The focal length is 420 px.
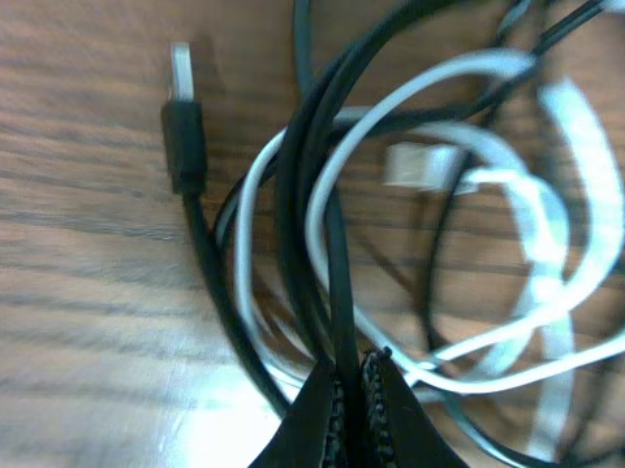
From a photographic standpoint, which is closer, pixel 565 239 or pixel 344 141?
pixel 344 141

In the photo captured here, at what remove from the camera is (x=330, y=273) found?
0.329 ft

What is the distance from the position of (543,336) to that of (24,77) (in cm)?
17.0

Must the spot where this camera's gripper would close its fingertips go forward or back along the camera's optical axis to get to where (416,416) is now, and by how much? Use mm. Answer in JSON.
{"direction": "back", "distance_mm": 28}

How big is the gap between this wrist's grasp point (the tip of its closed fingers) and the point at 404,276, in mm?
45

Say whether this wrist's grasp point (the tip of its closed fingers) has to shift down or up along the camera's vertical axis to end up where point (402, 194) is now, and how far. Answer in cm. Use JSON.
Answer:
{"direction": "up", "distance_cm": 4.6}

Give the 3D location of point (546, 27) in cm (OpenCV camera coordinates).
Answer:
(7.4, -6.5, 12.6)

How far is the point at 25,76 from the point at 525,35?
14.1 centimetres

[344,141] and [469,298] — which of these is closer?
[344,141]

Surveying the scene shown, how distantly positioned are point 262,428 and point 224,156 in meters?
0.08

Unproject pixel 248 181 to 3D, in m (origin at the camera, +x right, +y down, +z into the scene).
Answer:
(-0.017, -0.014, 0.115)

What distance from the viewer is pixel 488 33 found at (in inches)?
4.90

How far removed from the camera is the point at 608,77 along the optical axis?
0.13 meters

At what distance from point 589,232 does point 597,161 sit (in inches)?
0.94

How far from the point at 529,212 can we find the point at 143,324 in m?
0.12

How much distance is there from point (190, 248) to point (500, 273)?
0.316 ft

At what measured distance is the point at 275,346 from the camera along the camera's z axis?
126mm

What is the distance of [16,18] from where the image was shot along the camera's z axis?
0.11m

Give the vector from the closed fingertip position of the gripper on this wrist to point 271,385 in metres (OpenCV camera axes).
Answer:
(-0.020, 0.010, 0.028)

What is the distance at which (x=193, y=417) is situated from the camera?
12.7 cm

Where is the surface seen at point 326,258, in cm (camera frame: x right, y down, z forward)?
(0.4, 0.6, 10.6)

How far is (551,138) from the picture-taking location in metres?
0.13

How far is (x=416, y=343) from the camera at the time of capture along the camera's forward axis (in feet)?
0.43

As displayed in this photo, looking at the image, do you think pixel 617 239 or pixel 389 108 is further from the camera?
pixel 617 239

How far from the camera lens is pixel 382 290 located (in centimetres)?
12.9
